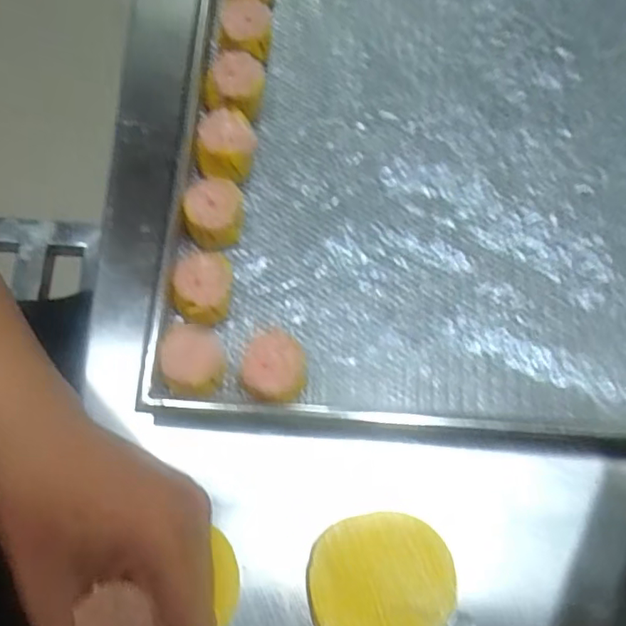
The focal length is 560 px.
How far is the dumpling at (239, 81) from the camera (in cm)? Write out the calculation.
Edges: (246, 52), (247, 117)
Real span ≈ 4.5 cm
Span in the image = sqrt((247 - 246)^2 + (117 - 52)^2) = 65 px
Distance = focal length * real span / span in the image = 560 * 4.5 / 65 = 38.8 cm
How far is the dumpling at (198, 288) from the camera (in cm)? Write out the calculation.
Edges: (201, 250), (201, 324)
Real span ≈ 4.6 cm
Span in the image = 324 - 250 = 74 px
Distance = focal length * real span / span in the image = 560 * 4.6 / 74 = 34.8 cm
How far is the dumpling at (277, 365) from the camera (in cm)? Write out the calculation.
Edges: (275, 327), (275, 403)
Real span ≈ 4.5 cm
Span in the image = 403 - 327 = 76 px
Distance = focal length * real span / span in the image = 560 * 4.5 / 76 = 33.2 cm
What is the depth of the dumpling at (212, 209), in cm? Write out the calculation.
Edges: (212, 178), (212, 250)
Real span ≈ 4.6 cm
Span in the image = 250 - 178 = 72 px
Distance = focal length * real span / span in the image = 560 * 4.6 / 72 = 35.8 cm
